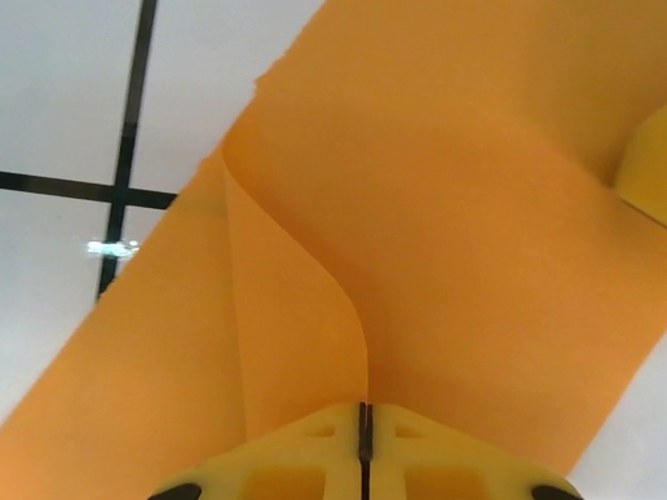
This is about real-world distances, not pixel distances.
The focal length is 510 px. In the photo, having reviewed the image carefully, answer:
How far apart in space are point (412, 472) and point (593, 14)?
0.345ft

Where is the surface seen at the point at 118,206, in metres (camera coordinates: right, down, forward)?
(-0.049, -0.010, 0.118)

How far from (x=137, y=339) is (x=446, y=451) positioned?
0.074 m

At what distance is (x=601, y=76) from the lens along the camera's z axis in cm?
11.1

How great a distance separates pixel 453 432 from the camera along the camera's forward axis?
0.078 meters

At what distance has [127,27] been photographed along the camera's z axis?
0.120 meters

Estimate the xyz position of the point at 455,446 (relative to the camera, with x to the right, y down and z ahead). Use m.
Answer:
(0.018, 0.029, 0.074)

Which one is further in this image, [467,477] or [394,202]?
[394,202]

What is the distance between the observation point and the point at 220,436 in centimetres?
11.4

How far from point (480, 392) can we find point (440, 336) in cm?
1.5

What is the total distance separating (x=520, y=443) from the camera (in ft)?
0.362

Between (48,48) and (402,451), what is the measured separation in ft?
0.386

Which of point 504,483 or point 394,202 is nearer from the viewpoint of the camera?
point 504,483

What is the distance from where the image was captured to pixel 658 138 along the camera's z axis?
9.1 cm

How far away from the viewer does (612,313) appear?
11.0 cm

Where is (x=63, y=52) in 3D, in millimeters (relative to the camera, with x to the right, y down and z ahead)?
(-62, -46, 120)

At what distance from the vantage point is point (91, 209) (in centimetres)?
11.9

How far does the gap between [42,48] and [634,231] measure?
5.57 inches

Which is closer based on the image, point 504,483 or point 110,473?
point 504,483

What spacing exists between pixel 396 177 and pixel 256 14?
5.0 cm

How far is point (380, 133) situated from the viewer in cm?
11.4
